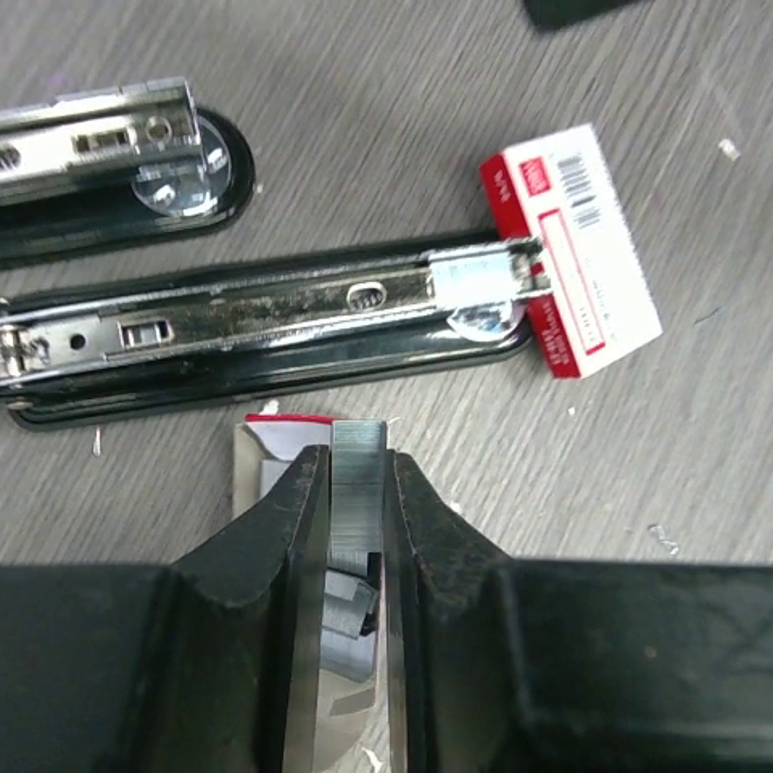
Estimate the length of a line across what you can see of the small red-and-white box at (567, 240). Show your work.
Actual size ≈ 6.7 cm
Edge pixels: (532, 140), (610, 362)
Size in the image = √((610 − 532)² + (362 − 140)²) = 235 px
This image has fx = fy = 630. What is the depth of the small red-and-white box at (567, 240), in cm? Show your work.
Depth = focal length × actual size ÷ size in the image = 630 × 6.7 ÷ 235 = 18.0 cm
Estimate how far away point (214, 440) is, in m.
0.181
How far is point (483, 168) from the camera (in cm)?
18.2
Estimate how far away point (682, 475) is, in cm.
21.1
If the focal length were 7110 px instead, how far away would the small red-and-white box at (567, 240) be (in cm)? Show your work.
Depth = focal length × actual size ÷ size in the image = 7110 × 6.7 ÷ 235 = 202.7 cm
